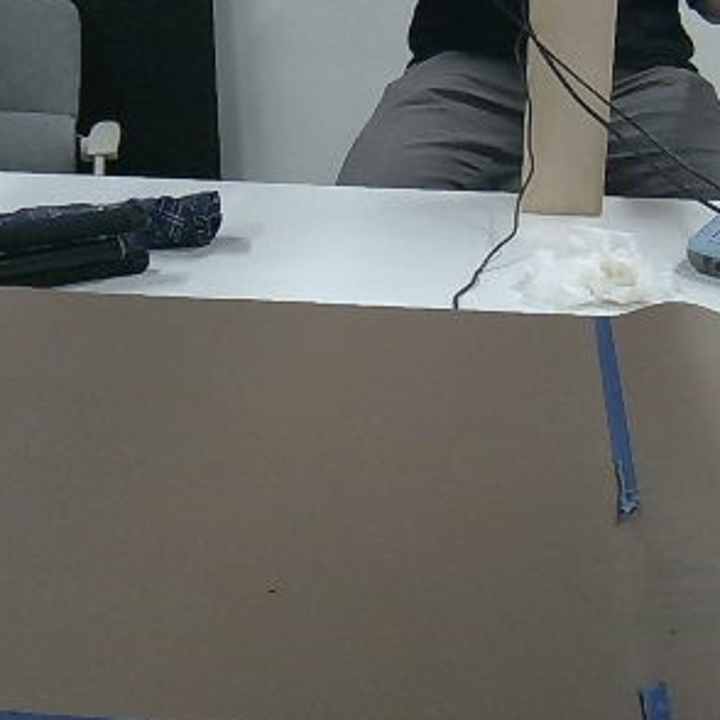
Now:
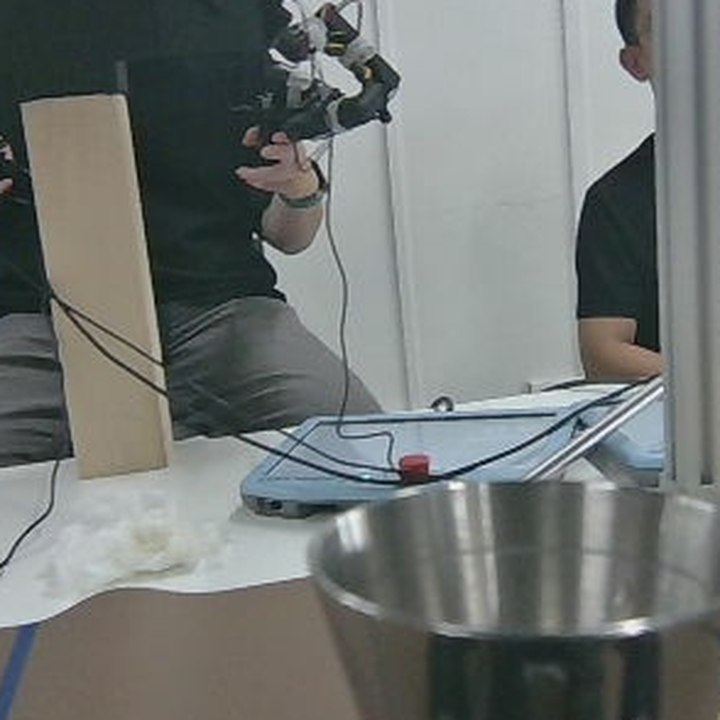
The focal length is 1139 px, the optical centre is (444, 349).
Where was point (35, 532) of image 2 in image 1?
[502, 250]
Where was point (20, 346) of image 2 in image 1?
[460, 82]
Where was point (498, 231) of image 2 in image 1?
out of view
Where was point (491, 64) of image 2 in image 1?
out of view
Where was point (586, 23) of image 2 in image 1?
out of view
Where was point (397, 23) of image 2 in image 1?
out of view
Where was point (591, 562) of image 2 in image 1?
out of view
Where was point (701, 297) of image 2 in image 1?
out of view
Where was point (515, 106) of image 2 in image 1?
out of view
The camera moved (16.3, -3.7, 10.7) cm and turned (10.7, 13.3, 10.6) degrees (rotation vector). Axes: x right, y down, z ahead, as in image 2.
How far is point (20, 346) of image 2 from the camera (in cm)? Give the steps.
Match in image 1: (460, 82)
Lens distortion: small
With the camera's turn undone = (460, 82) rotated by (-10.7, -13.3, -10.6) degrees = (165, 321)
Disparity in x = 165 - 20 = 145 px
Pixels from centre = 165 - 444 = -279 px
Depth = (focal length * move right - pixels from centre * move ahead) / disparity = (1139 * 16.3 - (-279) * 10.7) / 145 = (18565.7 - (-2985.3)) / 145 = 21551 / 145 = 148.6 cm
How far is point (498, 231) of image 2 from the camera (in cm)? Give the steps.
Match in image 1: out of view, so can't triangulate
Estimated depth ≈ 261.8 cm
